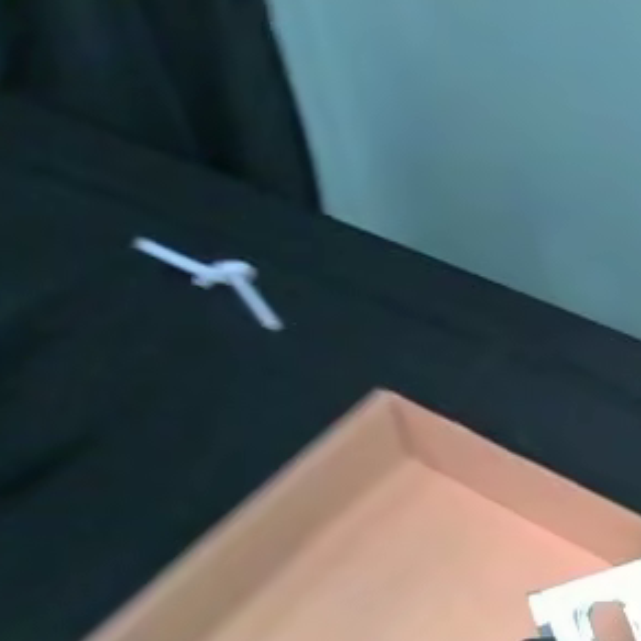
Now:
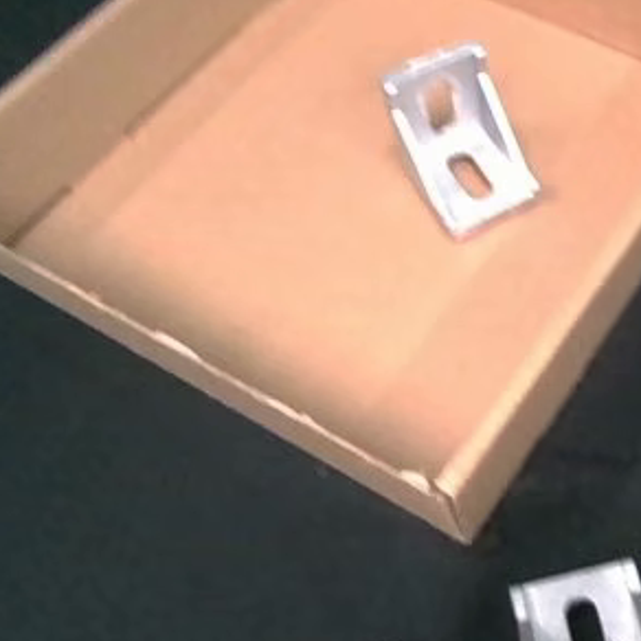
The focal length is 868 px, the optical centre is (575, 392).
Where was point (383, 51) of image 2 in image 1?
[429, 574]
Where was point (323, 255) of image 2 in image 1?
out of view
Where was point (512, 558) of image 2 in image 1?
out of view
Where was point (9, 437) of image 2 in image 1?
out of view
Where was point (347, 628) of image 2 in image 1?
out of view
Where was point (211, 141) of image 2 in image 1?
out of view
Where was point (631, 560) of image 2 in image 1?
out of view
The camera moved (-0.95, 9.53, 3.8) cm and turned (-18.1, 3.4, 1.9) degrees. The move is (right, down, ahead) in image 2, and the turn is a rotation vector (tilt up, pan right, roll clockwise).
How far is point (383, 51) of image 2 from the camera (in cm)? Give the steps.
Match in image 1: (429, 574)
Lens distortion: small
Corrected for the turn = (429, 574) rotated by (18.1, -3.4, -1.9) degrees = (379, 303)
Disparity in y = 303 − 51 = 252 px
Pixels from centre = 303 − 392 = -89 px
Depth = (focal length × move down − pixels from centre × move ahead) ÷ disparity = (868 × 9.53 − (-89) × 3.8) ÷ 252 = (8272.04 − (-338.2)) ÷ 252 = 8610.24 ÷ 252 = 34.2 cm
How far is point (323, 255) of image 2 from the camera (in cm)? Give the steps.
Match in image 1: out of view, so can't triangulate
Estimated depth ≈ 29.2 cm
